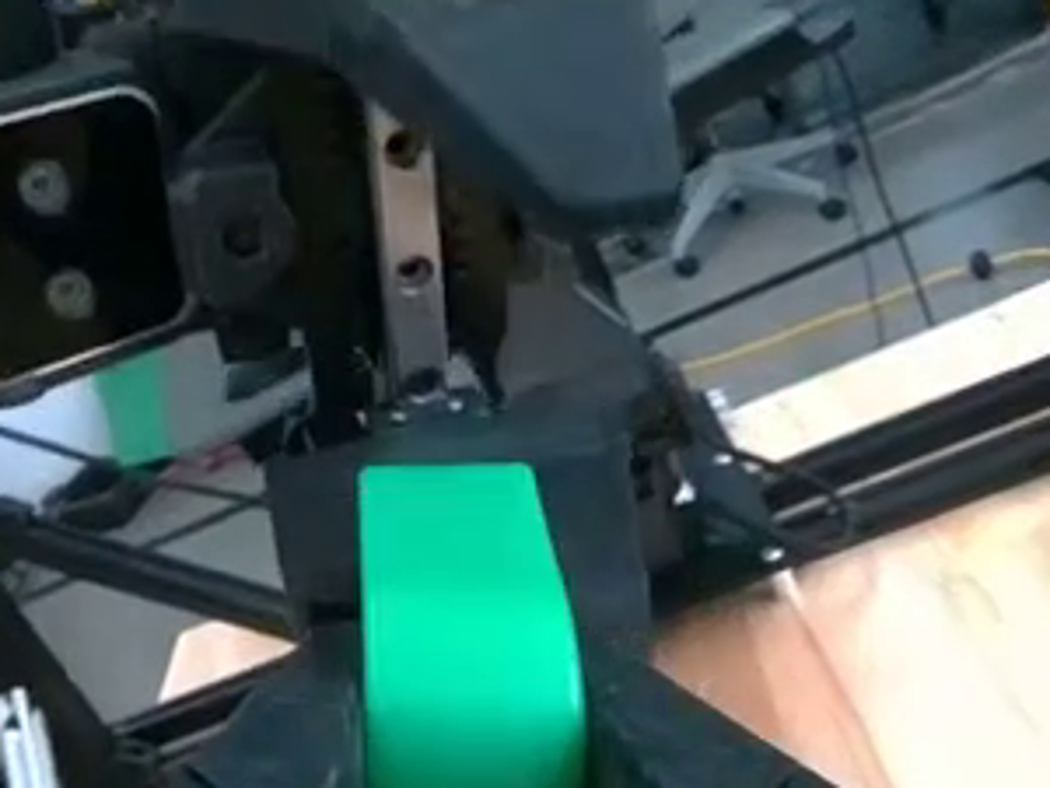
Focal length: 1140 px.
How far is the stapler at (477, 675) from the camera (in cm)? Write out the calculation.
Actual size: about 1.8 cm
Opposite edges: (360, 679), (580, 673)
Apparent size = sqrt((580 - 360)^2 + (679 - 673)^2) = 220 px
Depth = focal length * actual size / apparent size = 1140 * 1.8 / 220 = 9.3 cm
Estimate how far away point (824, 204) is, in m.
3.129
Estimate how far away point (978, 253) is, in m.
2.518
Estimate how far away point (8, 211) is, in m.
0.175
